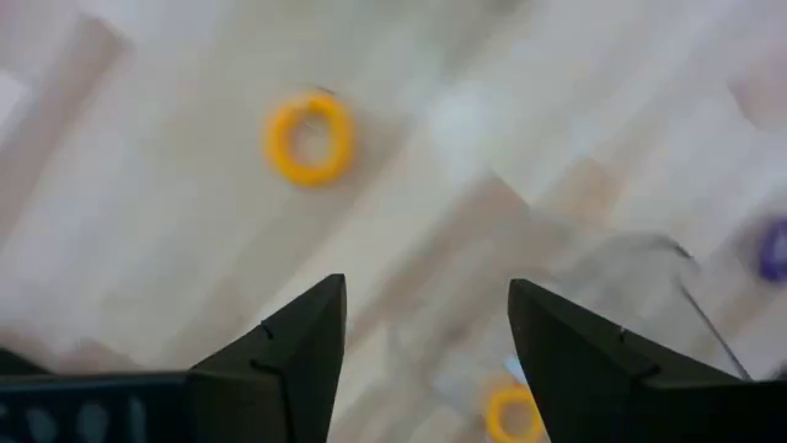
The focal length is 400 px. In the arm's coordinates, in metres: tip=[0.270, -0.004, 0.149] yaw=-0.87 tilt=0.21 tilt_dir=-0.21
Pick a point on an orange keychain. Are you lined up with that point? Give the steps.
Orange keychain: pixel (309, 138)
Going straight down, the gripper lands at: (371, 200)
Gap right in the image ≈ -0.040 m
Gap up in the image ≈ 0.041 m
Image right, in the arm's axes = (cos(yaw), sin(yaw)) = (cos(-0.87), sin(-0.87)) = (0.645, -0.764)
Image up, in the arm's axes = (-sin(yaw), cos(yaw)) = (0.764, 0.645)
Move = gap right * image right + gap up * image up = -0.040 * (0.645, -0.764) + 0.041 * (0.764, 0.645) = (0.006, 0.057) m
Goal = tip + move = (0.270, -0.004) + (0.006, 0.057) = (0.276, 0.053) m
Length of the move = sqrt(0.006^2 + 0.057^2) = 0.057 m
Lined up (within 0.02 m)? 0.057 >= 0.02, so no
